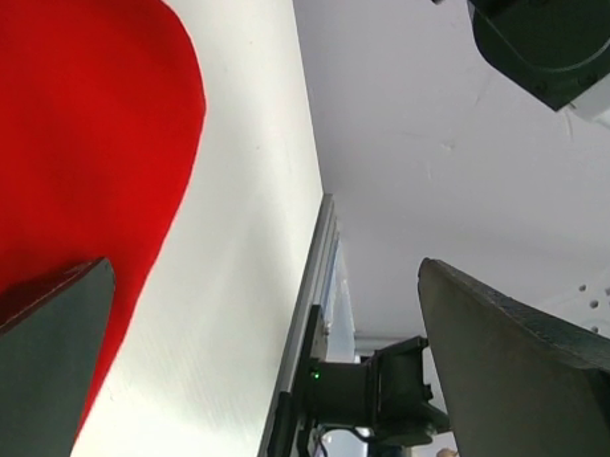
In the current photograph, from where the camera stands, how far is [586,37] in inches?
6.95

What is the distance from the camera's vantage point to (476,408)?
0.11 m

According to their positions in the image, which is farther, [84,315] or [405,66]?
[405,66]

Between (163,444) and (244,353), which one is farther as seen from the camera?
(244,353)

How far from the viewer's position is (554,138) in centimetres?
67.4

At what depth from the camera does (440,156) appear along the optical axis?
27.79 inches

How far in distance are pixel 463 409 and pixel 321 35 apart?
0.57 m

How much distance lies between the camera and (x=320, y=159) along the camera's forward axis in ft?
2.38

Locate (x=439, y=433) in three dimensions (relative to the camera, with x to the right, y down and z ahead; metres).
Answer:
(0.119, 0.182, 0.476)

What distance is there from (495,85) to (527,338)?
24.16 inches

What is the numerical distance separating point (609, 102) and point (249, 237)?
0.25 metres

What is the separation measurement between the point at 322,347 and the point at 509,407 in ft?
1.73

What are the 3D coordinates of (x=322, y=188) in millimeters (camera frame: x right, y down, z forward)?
(25, -58, 755)

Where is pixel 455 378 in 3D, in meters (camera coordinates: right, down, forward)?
(0.035, 0.035, 0.124)

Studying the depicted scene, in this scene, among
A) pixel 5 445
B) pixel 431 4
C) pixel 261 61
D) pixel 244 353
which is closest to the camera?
pixel 5 445

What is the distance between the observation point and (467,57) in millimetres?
622

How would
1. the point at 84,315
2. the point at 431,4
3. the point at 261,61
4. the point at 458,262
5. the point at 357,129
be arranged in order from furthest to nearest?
the point at 458,262, the point at 357,129, the point at 431,4, the point at 261,61, the point at 84,315

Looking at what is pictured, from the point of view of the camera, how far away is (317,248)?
660 mm

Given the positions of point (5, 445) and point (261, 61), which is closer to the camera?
point (5, 445)

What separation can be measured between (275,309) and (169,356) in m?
0.20

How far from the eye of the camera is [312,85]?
2.164 ft

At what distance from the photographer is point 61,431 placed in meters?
0.11

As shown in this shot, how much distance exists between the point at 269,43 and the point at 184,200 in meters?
0.24
